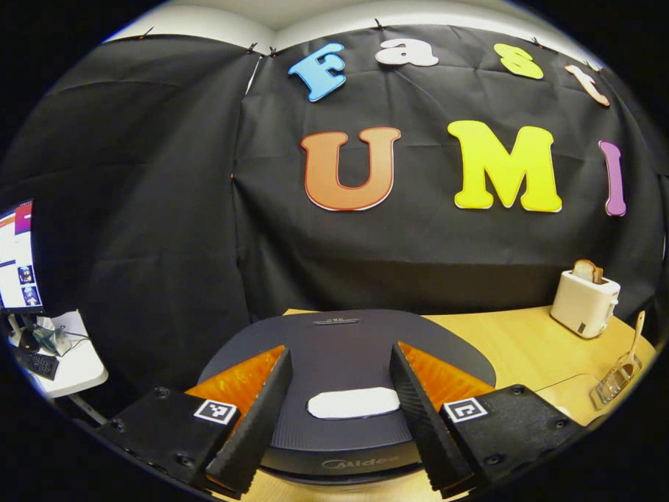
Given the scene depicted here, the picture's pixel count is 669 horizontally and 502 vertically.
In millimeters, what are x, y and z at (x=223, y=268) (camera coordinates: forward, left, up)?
(775, 403, -71)

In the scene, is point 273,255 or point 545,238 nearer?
point 545,238

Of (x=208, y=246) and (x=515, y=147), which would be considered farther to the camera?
(x=208, y=246)

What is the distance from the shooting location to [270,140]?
73.0cm

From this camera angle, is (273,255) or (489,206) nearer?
(489,206)

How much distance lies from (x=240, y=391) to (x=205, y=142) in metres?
0.890

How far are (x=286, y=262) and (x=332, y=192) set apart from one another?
0.304 m

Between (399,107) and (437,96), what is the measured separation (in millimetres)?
132

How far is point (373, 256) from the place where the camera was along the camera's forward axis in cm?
65.0

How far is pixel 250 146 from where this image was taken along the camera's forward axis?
0.746 meters

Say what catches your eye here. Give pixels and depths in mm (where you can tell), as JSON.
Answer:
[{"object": "pale wooden table", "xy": [525, 345], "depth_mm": 364}, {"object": "rice cooker", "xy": [347, 352]}, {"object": "wooden spoon", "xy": [636, 335]}, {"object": "chopstick holder", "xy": [614, 373]}, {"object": "toaster", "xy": [583, 302]}]

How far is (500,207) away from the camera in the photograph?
50.3 cm

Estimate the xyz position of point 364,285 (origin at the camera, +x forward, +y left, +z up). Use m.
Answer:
(0.690, -0.090, -0.117)

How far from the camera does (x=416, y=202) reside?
23.53 inches

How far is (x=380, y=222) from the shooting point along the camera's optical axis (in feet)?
2.087

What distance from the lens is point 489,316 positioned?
55.7cm

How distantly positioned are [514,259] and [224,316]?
987 mm

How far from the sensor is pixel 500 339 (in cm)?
42.3
